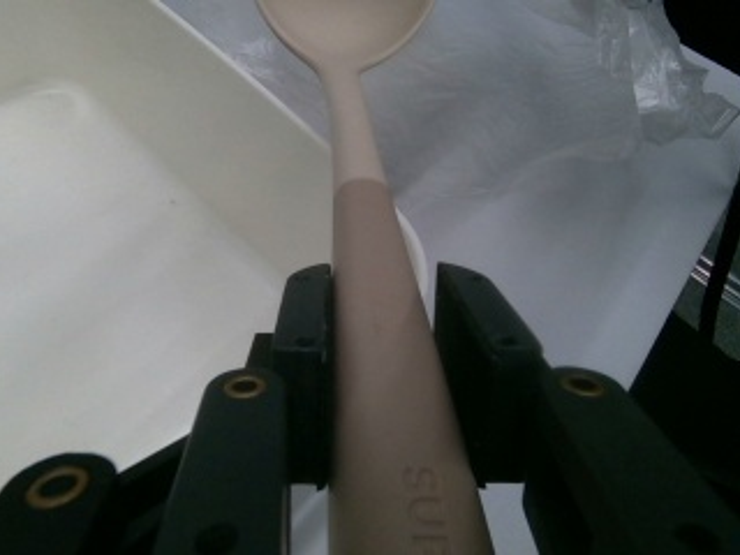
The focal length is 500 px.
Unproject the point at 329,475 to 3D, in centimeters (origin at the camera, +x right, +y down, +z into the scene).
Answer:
(-0.6, 2.7, 6.7)

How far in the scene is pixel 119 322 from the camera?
22.4 cm

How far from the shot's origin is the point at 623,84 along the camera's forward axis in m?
0.415

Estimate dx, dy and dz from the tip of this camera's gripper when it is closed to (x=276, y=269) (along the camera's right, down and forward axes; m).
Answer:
(-0.048, -0.012, 0.135)

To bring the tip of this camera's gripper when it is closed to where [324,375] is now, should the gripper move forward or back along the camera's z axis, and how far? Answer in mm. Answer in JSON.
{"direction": "back", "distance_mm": 47}

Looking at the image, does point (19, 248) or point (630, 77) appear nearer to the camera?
point (19, 248)

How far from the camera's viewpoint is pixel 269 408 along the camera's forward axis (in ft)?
0.195

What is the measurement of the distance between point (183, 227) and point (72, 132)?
0.090m

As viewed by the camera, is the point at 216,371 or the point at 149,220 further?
the point at 149,220

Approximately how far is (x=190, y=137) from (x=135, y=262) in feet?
0.221

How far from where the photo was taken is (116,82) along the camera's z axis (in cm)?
25.4

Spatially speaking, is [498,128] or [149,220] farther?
[498,128]

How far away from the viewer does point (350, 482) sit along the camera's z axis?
6.2cm

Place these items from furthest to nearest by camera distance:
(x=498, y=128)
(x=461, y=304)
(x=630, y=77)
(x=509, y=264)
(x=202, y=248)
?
(x=630, y=77), (x=498, y=128), (x=509, y=264), (x=202, y=248), (x=461, y=304)

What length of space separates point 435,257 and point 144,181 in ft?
0.544

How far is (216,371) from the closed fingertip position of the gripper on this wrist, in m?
0.135

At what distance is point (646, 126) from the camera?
392mm

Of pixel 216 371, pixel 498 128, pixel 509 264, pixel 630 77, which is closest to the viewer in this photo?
pixel 216 371

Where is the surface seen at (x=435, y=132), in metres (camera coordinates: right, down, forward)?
(0.043, -0.096, 0.339)

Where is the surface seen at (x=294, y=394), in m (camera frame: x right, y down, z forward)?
(-0.010, 0.015, 0.065)

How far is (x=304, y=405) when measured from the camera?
0.065 meters

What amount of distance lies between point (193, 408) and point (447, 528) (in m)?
0.179

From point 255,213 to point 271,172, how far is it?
31 millimetres

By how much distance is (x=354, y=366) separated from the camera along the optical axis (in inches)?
2.80

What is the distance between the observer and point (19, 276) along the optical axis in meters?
0.224

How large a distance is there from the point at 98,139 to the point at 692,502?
305 mm

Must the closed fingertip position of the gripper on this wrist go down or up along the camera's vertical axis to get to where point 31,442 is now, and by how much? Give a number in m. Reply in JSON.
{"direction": "down", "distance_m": 0.059}
